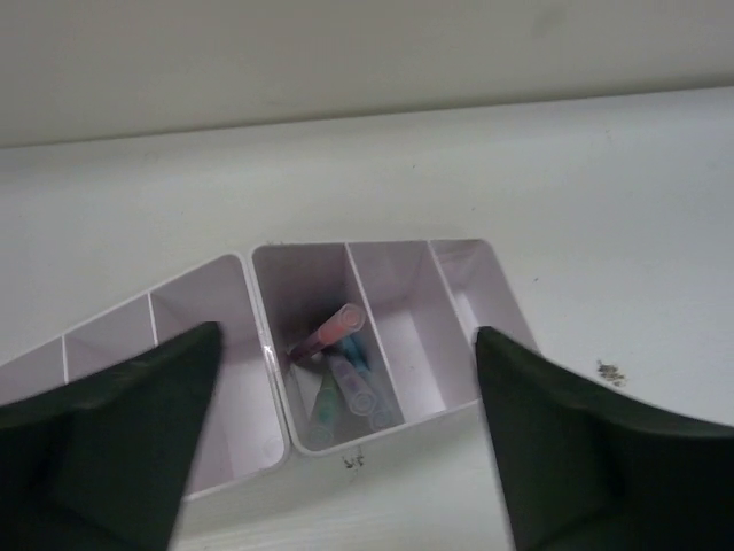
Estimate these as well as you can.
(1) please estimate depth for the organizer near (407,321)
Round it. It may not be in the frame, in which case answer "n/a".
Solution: 13 in
